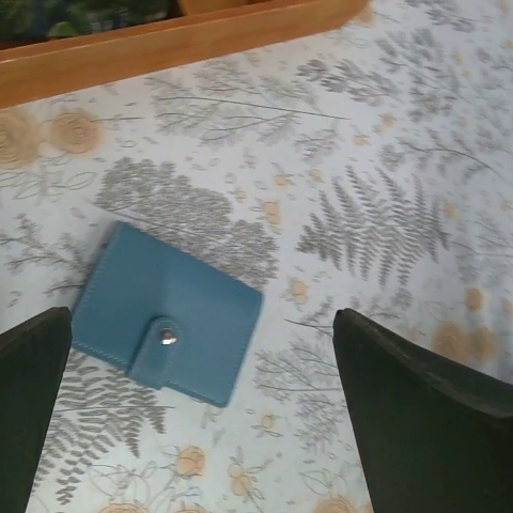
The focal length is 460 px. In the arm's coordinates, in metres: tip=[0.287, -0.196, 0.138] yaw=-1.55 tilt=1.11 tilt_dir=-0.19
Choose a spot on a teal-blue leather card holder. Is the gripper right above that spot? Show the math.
Teal-blue leather card holder: at (165, 312)
Where the gripper would land: (121, 332)
Error right in the image ≈ 0.024 m
Error up in the image ≈ 0.011 m
Image right, in the arm's axes = (cos(yaw), sin(yaw)) = (cos(-1.55), sin(-1.55)) = (0.021, -1.000)
Image up, in the arm's axes = (-sin(yaw), cos(yaw)) = (1.000, 0.021)
Move = error right × image right + error up × image up = 0.024 × (0.021, -1.000) + 0.011 × (1.000, 0.021) = (0.012, -0.024) m
Target = tip + move = (0.287, -0.196) + (0.012, -0.024) = (0.299, -0.220) m
Length of the move = √(0.012² + (-0.024)²) = 0.027 m
Lined up (within 0.02 m)? 0.027 ≥ 0.02, so no
